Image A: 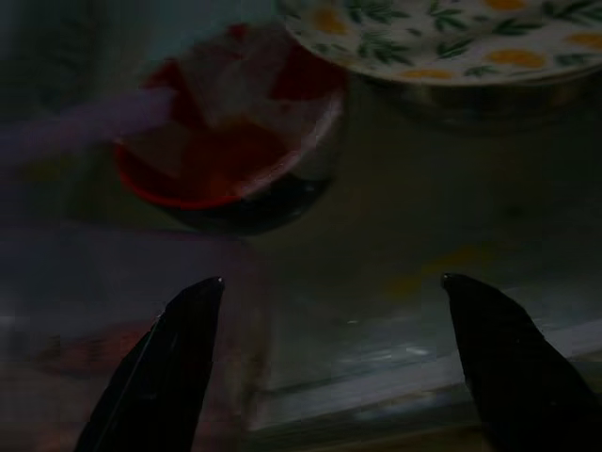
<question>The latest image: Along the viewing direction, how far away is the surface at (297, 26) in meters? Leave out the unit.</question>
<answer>0.17</answer>
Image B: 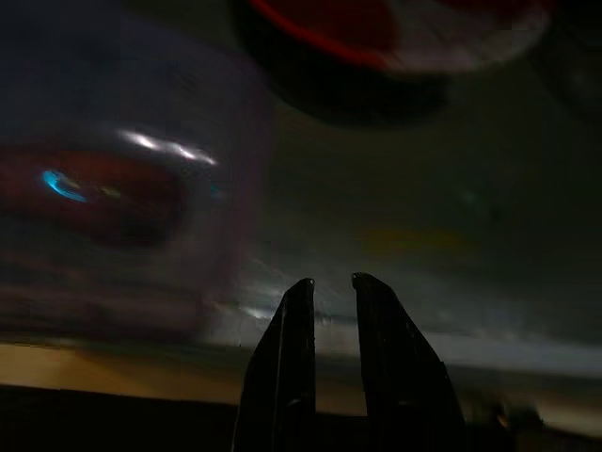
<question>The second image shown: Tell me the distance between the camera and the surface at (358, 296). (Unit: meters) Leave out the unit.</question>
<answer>0.09</answer>
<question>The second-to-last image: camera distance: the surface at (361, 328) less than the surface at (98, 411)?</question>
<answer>No.</answer>
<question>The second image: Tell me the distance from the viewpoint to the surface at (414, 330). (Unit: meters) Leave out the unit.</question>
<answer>0.08</answer>
